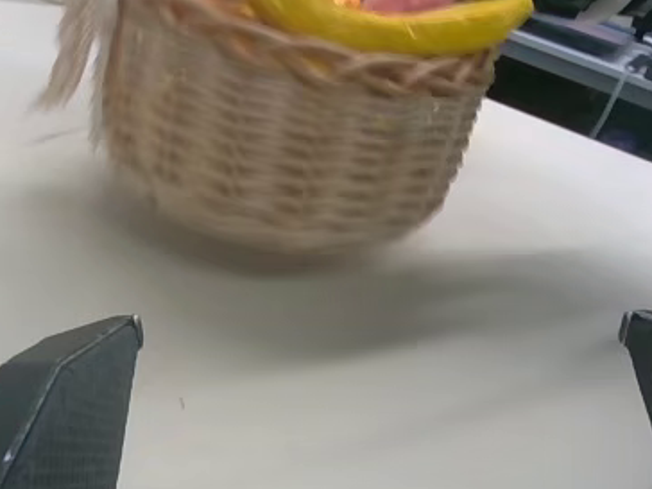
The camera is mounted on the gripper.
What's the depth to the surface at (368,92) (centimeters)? About 29.1 centimetres.
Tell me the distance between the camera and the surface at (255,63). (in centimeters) About 27.9 centimetres.
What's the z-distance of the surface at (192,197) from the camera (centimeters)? About 31.9 centimetres.
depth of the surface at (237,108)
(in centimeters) About 29.2 centimetres.
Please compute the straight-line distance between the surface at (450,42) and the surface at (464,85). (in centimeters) About 2.1 centimetres.
